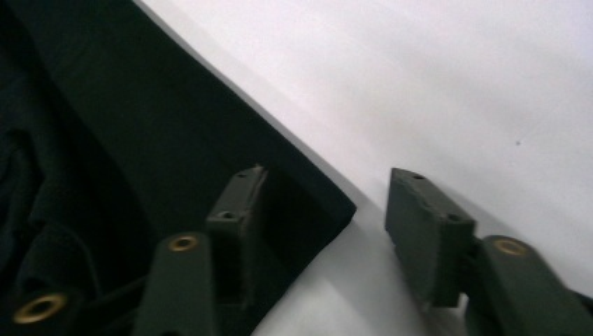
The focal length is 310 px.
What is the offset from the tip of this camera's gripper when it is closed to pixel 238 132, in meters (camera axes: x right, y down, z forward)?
(-0.032, -0.021, 0.009)

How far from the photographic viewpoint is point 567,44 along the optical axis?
11.1 cm

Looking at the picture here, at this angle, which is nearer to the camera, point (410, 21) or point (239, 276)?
point (239, 276)

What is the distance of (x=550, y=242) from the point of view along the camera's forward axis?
0.093m

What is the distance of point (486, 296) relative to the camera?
2.39 inches

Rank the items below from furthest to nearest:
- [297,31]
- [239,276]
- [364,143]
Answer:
1. [297,31]
2. [364,143]
3. [239,276]

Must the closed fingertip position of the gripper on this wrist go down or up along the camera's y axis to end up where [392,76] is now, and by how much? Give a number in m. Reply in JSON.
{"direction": "up", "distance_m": 0.045}

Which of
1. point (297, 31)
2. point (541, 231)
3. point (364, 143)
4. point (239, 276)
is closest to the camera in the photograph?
point (239, 276)

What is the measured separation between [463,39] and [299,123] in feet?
0.246

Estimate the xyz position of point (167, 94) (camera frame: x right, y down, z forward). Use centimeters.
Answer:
(-6.5, -3.7, 15.3)

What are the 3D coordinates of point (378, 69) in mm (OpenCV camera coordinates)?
(35, -42, 130)

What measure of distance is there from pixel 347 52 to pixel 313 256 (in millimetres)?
90

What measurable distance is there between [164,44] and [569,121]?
18.5cm

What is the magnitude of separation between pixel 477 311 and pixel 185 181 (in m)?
0.107

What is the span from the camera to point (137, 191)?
0.455ft

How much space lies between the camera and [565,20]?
0.114 meters

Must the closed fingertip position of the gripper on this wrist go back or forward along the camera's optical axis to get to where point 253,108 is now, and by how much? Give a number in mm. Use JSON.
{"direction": "forward", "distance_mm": 28}

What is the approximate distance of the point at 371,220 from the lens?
11.1 cm

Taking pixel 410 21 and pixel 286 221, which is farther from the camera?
pixel 410 21

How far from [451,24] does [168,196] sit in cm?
14.2

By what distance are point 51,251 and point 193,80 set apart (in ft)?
0.309

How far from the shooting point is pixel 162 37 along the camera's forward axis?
168 mm

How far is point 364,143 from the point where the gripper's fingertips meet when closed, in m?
0.026

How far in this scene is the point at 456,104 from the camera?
116mm

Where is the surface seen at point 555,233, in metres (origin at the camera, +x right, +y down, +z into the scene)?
(0.081, 0.020, 0.094)

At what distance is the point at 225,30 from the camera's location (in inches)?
6.40

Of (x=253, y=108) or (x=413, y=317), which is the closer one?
(x=413, y=317)
